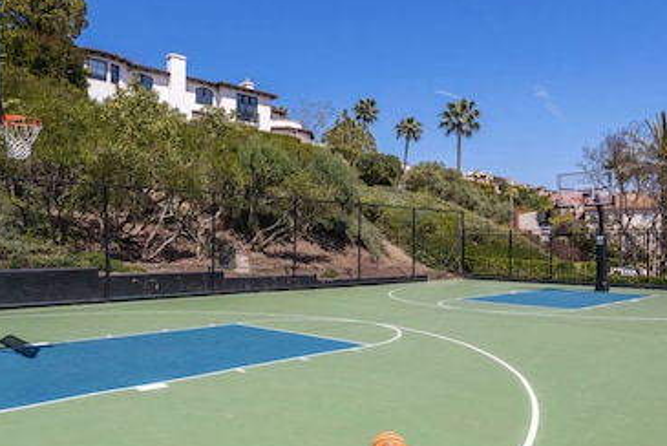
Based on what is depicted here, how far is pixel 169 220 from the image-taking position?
24045 mm

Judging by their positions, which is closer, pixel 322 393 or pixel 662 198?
pixel 322 393

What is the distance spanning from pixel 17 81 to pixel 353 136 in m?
34.1

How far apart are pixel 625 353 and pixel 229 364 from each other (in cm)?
592

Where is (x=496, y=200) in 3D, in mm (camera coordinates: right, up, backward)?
(15481, 2121, -58461)

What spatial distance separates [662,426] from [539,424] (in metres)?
1.12

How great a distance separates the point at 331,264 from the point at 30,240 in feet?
39.7

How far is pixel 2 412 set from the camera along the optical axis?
6.09m

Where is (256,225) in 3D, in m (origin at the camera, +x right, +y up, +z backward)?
(-3.21, -0.15, -26.38)

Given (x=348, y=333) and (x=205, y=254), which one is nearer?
(x=348, y=333)

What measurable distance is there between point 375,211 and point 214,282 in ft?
52.7

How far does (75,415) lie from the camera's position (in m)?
5.97

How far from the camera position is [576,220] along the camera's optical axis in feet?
130

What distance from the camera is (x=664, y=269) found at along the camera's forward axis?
2736 centimetres

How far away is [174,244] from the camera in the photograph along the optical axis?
79.5 feet

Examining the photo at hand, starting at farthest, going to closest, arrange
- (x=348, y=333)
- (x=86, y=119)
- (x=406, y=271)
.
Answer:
(x=406, y=271) → (x=86, y=119) → (x=348, y=333)

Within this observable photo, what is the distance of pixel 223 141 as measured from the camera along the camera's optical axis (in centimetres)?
2671

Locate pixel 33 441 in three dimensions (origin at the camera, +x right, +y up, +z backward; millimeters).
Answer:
(-2492, -1826, -5222)

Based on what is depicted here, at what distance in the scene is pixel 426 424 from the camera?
5.56 m

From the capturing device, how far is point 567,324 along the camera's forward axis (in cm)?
1255

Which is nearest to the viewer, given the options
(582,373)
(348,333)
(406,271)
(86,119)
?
(582,373)

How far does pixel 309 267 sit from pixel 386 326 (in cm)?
1376

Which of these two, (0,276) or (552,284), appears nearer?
(0,276)
